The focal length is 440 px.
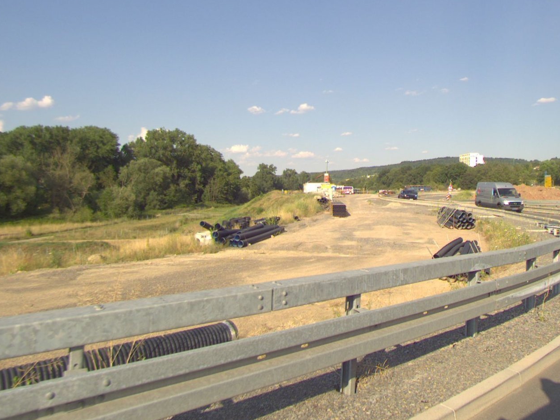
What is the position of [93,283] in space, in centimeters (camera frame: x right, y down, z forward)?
(-504, 193, 1280)

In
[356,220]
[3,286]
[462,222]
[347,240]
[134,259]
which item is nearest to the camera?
[3,286]

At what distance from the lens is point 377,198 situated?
231 feet

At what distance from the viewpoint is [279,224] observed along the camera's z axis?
31634 mm

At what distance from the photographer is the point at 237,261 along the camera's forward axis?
17.7 meters

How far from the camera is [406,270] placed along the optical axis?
14.3m

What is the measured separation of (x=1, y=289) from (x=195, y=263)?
640 centimetres

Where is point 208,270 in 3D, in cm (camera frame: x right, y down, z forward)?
(-231, 190, 1492)

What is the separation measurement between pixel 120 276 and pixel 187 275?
82.6 inches

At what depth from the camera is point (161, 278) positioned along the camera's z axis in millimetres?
13294

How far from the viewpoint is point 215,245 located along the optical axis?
22715 millimetres

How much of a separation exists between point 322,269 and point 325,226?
1574cm

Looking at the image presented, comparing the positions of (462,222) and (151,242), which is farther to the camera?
(462,222)

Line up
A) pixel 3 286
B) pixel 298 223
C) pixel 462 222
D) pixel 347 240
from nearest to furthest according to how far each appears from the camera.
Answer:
1. pixel 3 286
2. pixel 347 240
3. pixel 462 222
4. pixel 298 223

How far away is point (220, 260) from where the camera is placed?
717 inches

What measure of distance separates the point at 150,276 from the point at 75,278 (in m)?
2.19

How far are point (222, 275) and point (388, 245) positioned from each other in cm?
1072

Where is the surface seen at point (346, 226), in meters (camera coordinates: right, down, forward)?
(4.58, 1.10, 29.89)

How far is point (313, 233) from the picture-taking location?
26660 mm

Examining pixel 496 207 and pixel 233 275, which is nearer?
pixel 233 275

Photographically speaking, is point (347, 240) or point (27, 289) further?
point (347, 240)

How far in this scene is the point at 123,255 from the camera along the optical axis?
755 inches

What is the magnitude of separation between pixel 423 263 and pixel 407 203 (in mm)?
37252
